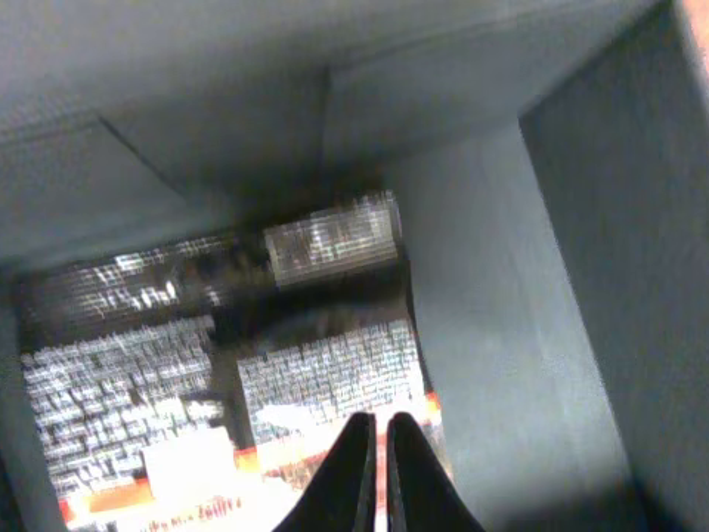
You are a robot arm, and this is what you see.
Is point (553, 424) nearer than 8 cm to the camera or not? Return a boolean. Answer: false
Report the depth value at point (129, 355). (Unit: cm) Leave out the unit. Answer: 15.3
distance from camera to point (37, 417) (cm)? Leave out the unit. Answer: 15.1
